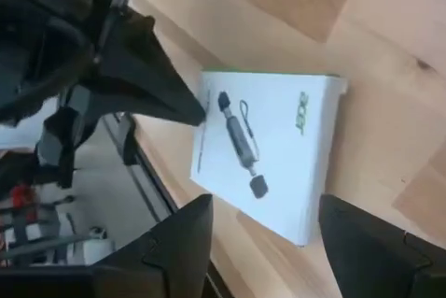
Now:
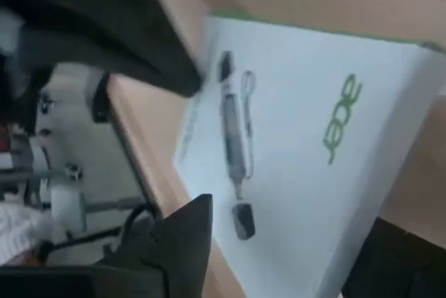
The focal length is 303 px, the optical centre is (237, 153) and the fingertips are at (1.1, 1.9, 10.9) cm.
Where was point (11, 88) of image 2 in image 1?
[73, 137]
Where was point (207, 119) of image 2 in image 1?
[214, 137]
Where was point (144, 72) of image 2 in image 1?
[166, 112]
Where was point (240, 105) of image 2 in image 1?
[240, 121]
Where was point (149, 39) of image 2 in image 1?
[166, 88]
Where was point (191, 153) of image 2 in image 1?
[205, 164]
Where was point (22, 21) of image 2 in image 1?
[89, 91]
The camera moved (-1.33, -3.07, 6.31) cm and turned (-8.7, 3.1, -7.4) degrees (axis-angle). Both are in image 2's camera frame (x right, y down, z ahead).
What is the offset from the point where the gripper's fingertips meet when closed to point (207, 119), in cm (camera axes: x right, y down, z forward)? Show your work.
In image 1: (214, 137)
Lens distortion: small
Without the rotation = (214, 137) rotated by (8.7, -3.1, 7.4) degrees = (202, 86)
Parallax in y = 86 - 119 = -33 px
Pixels from centre = 86 - 153 = -67 px
Depth = (focal length * move down - pixels from centre * move ahead) / parallax = (303 * (-3.07) - (-67) * 6.31) / (-33) = (-930.21 - (-422.77)) / (-33) = -507.44 / (-33) = 15.4 cm
Right of the camera = (x - centre x) * depth / focal length = (207 - 237) * 15.4 / 303 = -1.5 cm
Down from the camera = (y - centre y) * depth / focal length = (119 - 153) * 15.4 / 303 = -1.7 cm
Offset = (right, down, depth) - fingertips = (-1.5, -1.7, 15.4) - (1.1, 1.9, 10.9) = (-2.6, -3.6, 4.5) cm
Between the fingers? no
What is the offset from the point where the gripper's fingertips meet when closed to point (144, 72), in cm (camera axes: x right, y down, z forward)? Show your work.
In image 1: (166, 112)
Lens distortion: small
Without the rotation = (166, 112) rotated by (8.7, -3.1, 7.4) degrees = (155, 52)
Parallax in y = 52 - 72 = -20 px
Pixels from centre = 52 - 153 = -101 px
Depth = (focal length * move down - pixels from centre * move ahead) / parallax = (303 * (-3.07) - (-101) * 6.31) / (-20) = (-930.21 - (-637.31)) / (-20) = -292.9 / (-20) = 14.6 cm
Right of the camera = (x - centre x) * depth / focal length = (144 - 237) * 14.6 / 303 = -4.5 cm
Down from the camera = (y - centre y) * depth / focal length = (72 - 153) * 14.6 / 303 = -3.9 cm
Offset = (right, down, depth) - fingertips = (-4.5, -3.9, 14.6) - (1.1, 1.9, 10.9) = (-5.6, -5.8, 3.7) cm
Between the fingers? no
